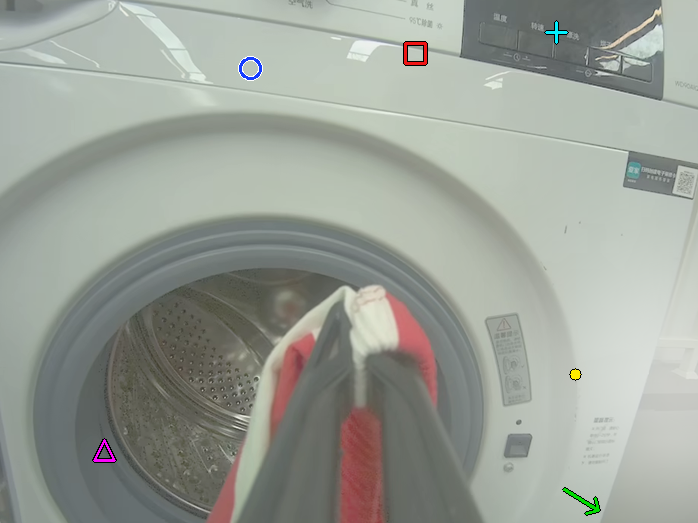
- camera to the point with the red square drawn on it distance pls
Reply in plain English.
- About 22.2 cm from the camera.
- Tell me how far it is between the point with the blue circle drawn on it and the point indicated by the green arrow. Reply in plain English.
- Just about 43.3 cm.
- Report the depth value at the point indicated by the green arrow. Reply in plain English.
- Roughly 29.5 cm from the viewpoint.
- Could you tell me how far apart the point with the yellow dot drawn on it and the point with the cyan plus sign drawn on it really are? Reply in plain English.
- Close to 24.5 cm.
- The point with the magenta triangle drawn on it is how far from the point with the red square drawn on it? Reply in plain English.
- Estimated: 36.1 cm.
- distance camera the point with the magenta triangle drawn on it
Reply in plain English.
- I'd say 28.0 cm.
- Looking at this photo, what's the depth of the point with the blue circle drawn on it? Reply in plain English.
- About 21.6 cm.
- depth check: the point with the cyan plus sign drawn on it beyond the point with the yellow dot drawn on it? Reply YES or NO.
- NO.
